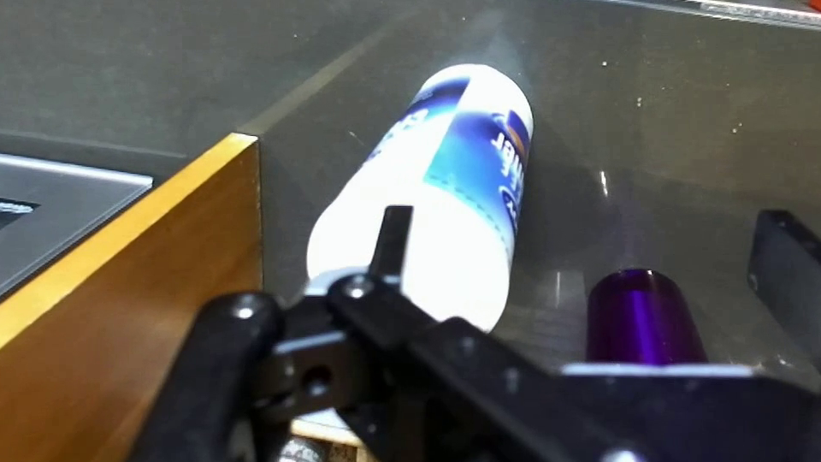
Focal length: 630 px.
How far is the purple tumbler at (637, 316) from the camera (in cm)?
38.8
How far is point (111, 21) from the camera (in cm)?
41.7
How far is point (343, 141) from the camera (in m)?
0.420
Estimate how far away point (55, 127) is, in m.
0.457
